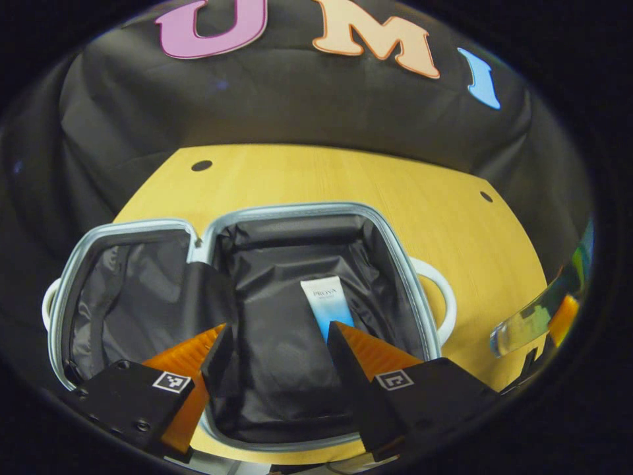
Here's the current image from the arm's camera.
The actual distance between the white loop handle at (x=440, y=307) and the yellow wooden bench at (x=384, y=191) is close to 28.2 cm.
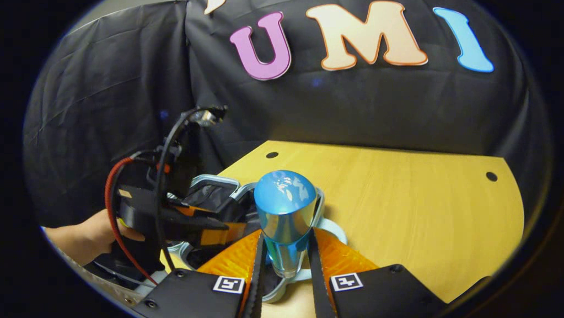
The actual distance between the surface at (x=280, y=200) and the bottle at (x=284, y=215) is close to 0.9 cm.
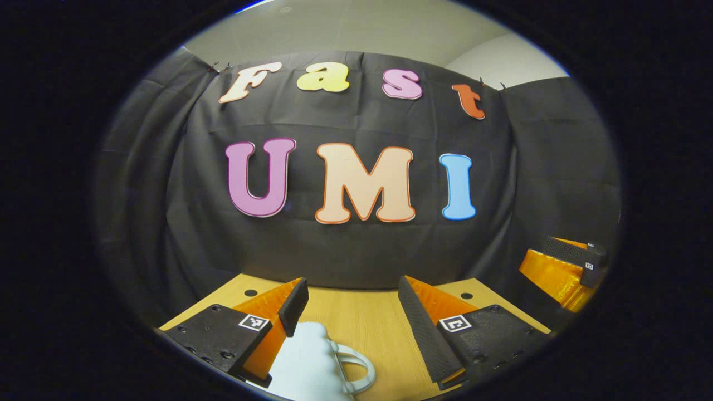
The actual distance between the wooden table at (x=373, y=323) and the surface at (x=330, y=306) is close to 15.9 cm.
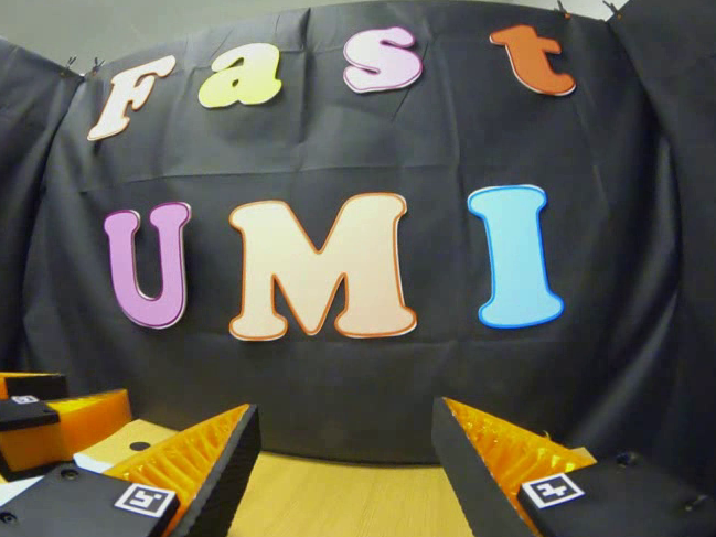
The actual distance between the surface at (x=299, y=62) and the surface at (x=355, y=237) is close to 53.7 cm.
